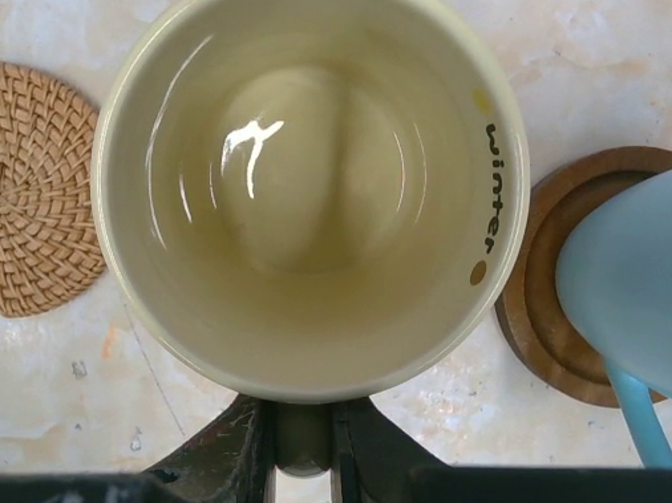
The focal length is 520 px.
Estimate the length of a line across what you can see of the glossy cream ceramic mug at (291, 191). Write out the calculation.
Physical size ≈ 8.1 cm
Endpoints: (93, 191), (527, 191)
Apparent size = 527 - 93 = 434 px
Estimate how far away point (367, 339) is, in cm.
11.2
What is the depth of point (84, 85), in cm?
20.6
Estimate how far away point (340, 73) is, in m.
0.120
